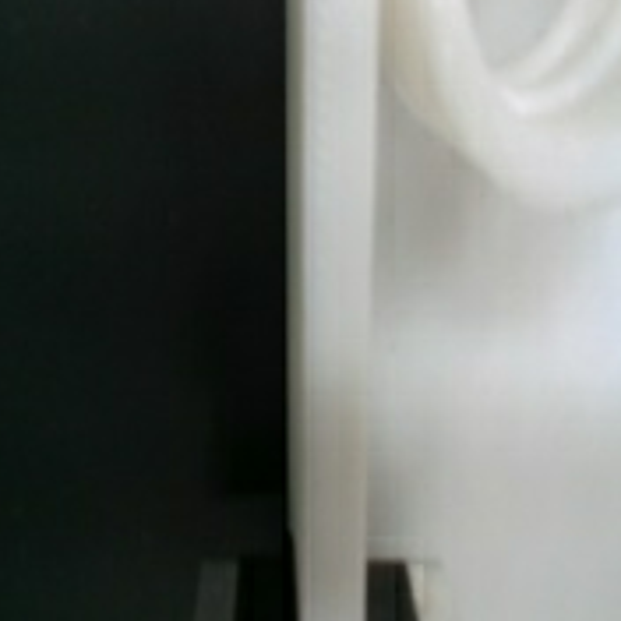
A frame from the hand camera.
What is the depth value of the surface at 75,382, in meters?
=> 0.111 m
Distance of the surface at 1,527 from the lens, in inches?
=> 4.5 in
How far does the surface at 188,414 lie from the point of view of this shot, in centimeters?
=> 11.5 cm
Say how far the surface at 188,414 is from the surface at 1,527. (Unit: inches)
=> 1.6 in
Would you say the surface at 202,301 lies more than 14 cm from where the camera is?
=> no
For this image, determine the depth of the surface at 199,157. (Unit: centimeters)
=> 10.7 cm
